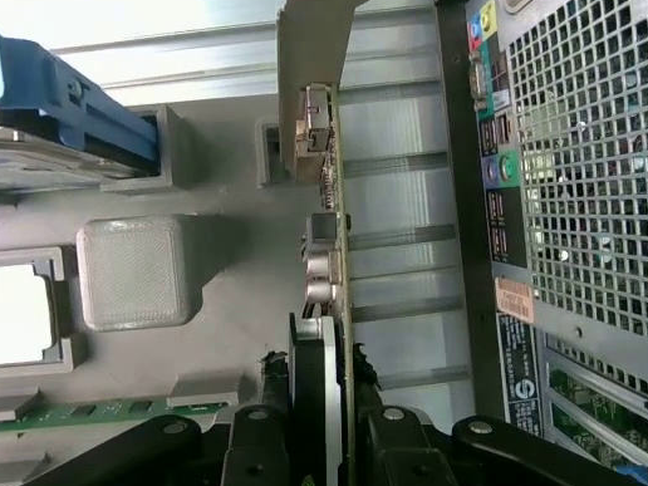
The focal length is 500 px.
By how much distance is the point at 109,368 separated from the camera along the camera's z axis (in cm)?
26.3

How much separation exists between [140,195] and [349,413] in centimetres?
18.2

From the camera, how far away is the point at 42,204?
25.2 cm

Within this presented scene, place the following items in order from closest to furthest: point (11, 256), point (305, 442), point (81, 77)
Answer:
point (305, 442) → point (81, 77) → point (11, 256)

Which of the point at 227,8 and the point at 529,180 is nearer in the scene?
the point at 529,180

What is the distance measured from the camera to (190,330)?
26.5 centimetres

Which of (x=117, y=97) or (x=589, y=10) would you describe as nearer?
(x=589, y=10)

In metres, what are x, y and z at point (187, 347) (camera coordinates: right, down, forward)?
(-0.074, 0.056, 0.266)

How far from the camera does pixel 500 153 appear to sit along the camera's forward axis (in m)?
0.236

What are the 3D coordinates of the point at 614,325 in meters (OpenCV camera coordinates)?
(0.098, 0.028, 0.172)

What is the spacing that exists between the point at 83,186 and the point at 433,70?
19.6 cm

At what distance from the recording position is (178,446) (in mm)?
93

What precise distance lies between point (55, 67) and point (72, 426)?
189 mm

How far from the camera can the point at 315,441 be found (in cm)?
12.0

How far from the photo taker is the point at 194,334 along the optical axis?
265 millimetres

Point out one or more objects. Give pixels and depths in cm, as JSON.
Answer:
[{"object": "tray", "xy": [215, 337], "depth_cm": 26.7}, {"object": "gpu", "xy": [322, 234], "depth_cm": 13.9}]

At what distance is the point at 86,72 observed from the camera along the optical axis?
259 millimetres

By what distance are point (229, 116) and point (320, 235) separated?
14.6 centimetres
